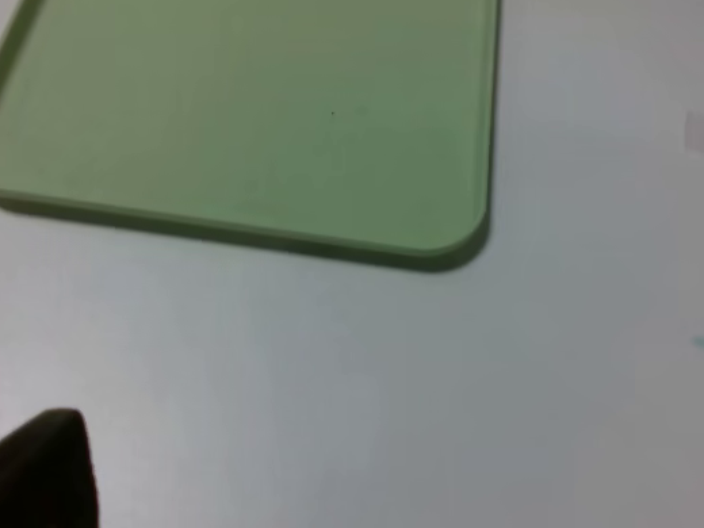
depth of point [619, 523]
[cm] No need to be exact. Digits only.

35

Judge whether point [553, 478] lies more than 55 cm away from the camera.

Nope

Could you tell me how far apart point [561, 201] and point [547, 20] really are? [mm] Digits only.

135

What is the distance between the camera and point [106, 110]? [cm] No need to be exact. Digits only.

44

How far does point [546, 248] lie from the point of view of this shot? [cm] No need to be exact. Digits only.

42

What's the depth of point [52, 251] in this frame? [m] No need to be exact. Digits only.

0.40

